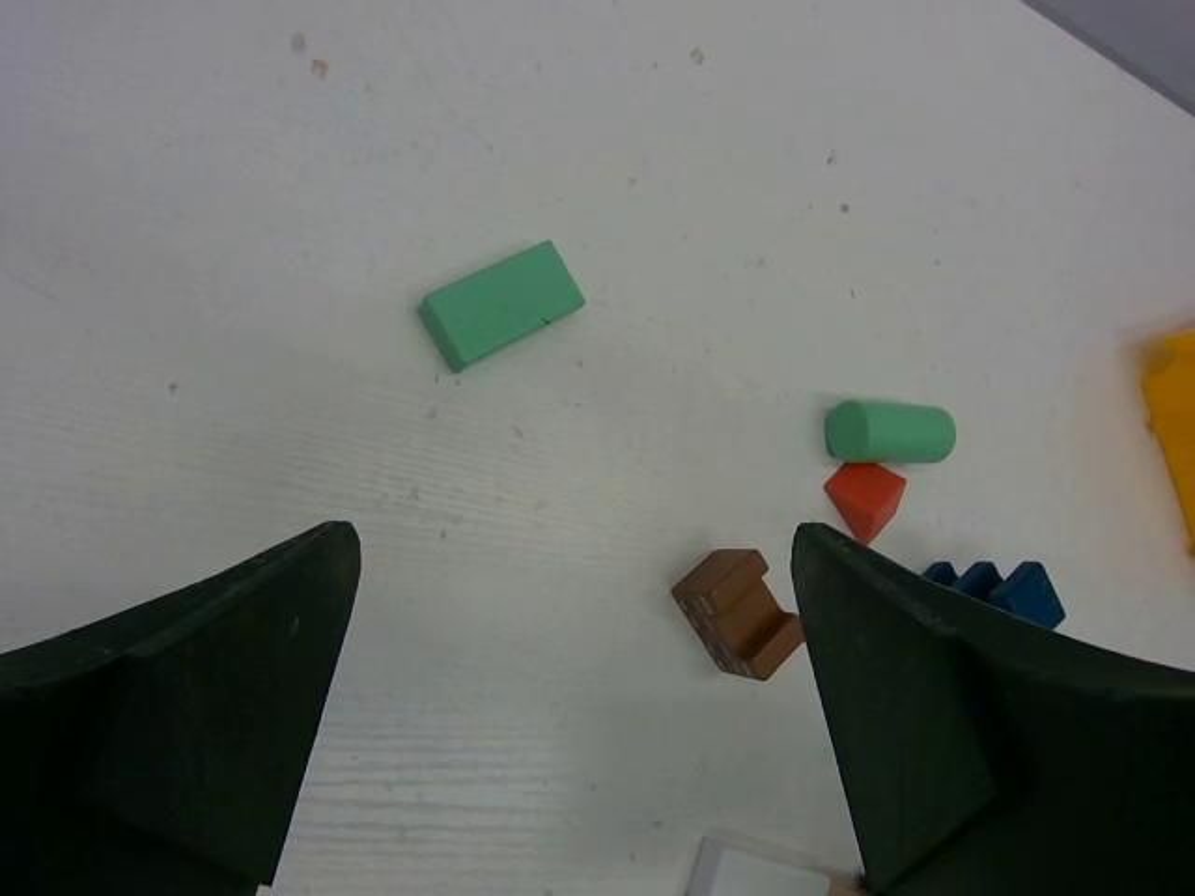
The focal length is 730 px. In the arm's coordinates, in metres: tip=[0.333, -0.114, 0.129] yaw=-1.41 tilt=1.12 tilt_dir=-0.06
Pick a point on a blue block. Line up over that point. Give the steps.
Blue block: at (1027, 596)
Going straight down, the gripper lands at: (430, 596)
Error right in the picture ≈ 0.252 m
Error up in the picture ≈ 0.002 m
Picture right, in the arm's axes = (cos(yaw), sin(yaw)) = (cos(-1.41), sin(-1.41)) = (0.160, -0.987)
Picture up, in the arm's axes = (-sin(yaw), cos(yaw)) = (0.987, 0.160)
Move = error right × picture right + error up × picture up = 0.252 × (0.160, -0.987) + 0.002 × (0.987, 0.160) = (0.042, -0.248) m
New position = tip + move = (0.333, -0.114) + (0.042, -0.248) = (0.375, -0.362) m
Length of the move = √(0.042² + (-0.248)²) = 0.252 m
Lined up already (within 0.02 m)? 0.252 ≥ 0.02, so no
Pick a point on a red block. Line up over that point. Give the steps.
Red block: at (865, 493)
Going straight down, the gripper lands at: (430, 596)
Error right in the picture ≈ 0.201 m
Error up in the picture ≈ 0.052 m
Picture right, in the arm's axes = (cos(yaw), sin(yaw)) = (cos(-1.41), sin(-1.41)) = (0.160, -0.987)
Picture up, in the arm's axes = (-sin(yaw), cos(yaw)) = (0.987, 0.160)
Move = error right × picture right + error up × picture up = 0.201 × (0.160, -0.987) + 0.052 × (0.987, 0.160) = (0.083, -0.190) m
New position = tip + move = (0.333, -0.114) + (0.083, -0.190) = (0.416, -0.304) m
Length of the move = √(0.083² + (-0.190)²) = 0.207 m
Lined up already (within 0.02 m)? 0.207 ≥ 0.02, so no
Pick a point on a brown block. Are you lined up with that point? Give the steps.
Brown block: at (723, 577)
Going straight down, the gripper lands at: (430, 596)
Error right in the picture ≈ 0.110 m
Error up in the picture ≈ 0.009 m
Picture right, in the arm's axes = (cos(yaw), sin(yaw)) = (cos(-1.41), sin(-1.41)) = (0.160, -0.987)
Picture up, in the arm's axes = (-sin(yaw), cos(yaw)) = (0.987, 0.160)
Move = error right × picture right + error up × picture up = 0.110 × (0.160, -0.987) + 0.009 × (0.987, 0.160) = (0.026, -0.107) m
New position = tip + move = (0.333, -0.114) + (0.026, -0.107) = (0.359, -0.221) m
Length of the move = √(0.026² + (-0.107)²) = 0.110 m
Lined up (within 0.02 m)? 0.110 ≥ 0.02, so no
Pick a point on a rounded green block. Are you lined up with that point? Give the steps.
Rounded green block: at (865, 430)
Going straight down, the gripper lands at: (430, 596)
Error right in the picture ≈ 0.189 m
Error up in the picture ≈ 0.078 m
Picture right, in the arm's axes = (cos(yaw), sin(yaw)) = (cos(-1.41), sin(-1.41)) = (0.160, -0.987)
Picture up, in the arm's axes = (-sin(yaw), cos(yaw)) = (0.987, 0.160)
Move = error right × picture right + error up × picture up = 0.189 × (0.160, -0.987) + 0.078 × (0.987, 0.160) = (0.107, -0.174) m
New position = tip + move = (0.333, -0.114) + (0.107, -0.174) = (0.440, -0.288) m
Length of the move = √(0.107² + (-0.174)²) = 0.204 m
Lined up (within 0.02 m)? 0.204 ≥ 0.02, so no
